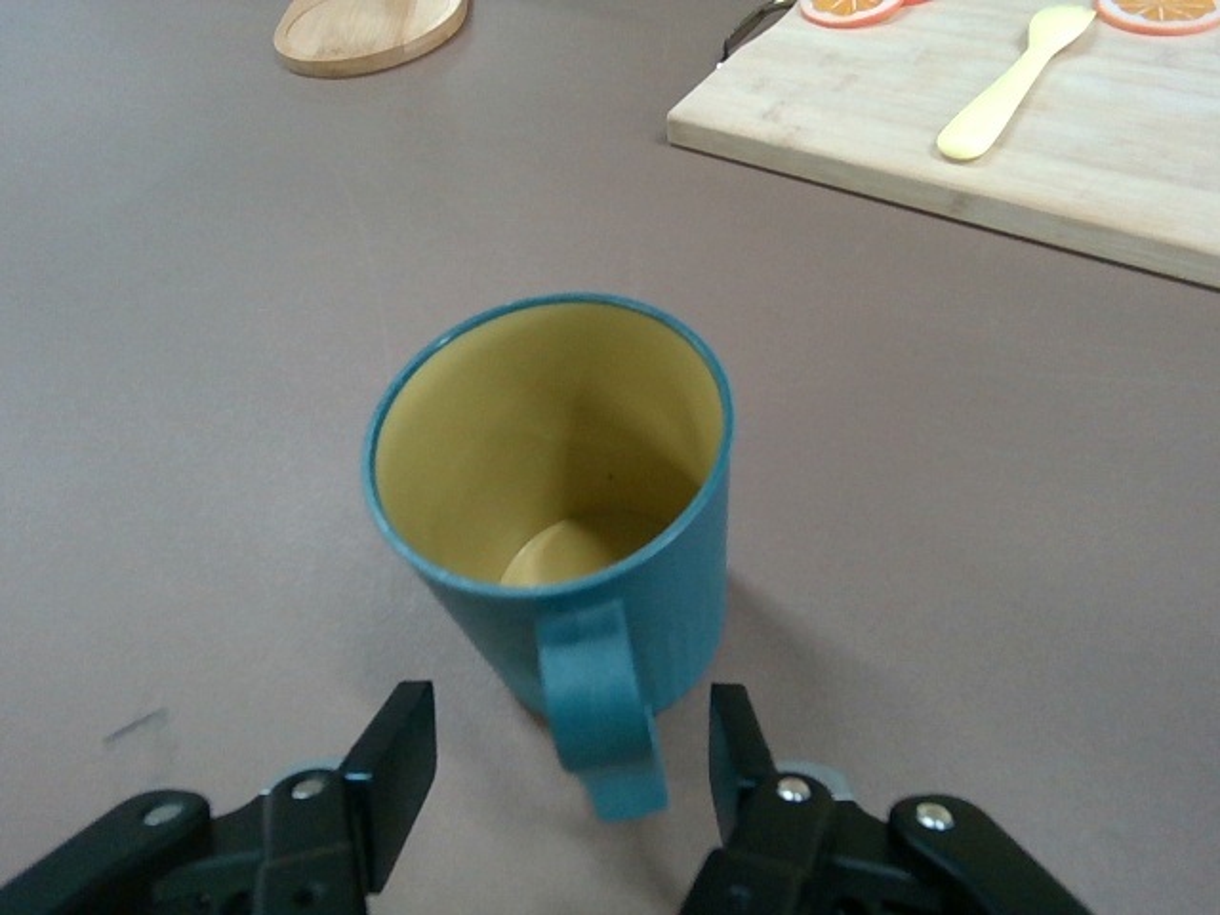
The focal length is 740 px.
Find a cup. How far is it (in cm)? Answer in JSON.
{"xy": [551, 479], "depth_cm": 23.0}
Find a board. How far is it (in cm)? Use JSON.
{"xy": [1066, 153], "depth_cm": 32.3}
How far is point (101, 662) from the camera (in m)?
0.25
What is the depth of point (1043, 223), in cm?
30.9
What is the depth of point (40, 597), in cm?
26.9
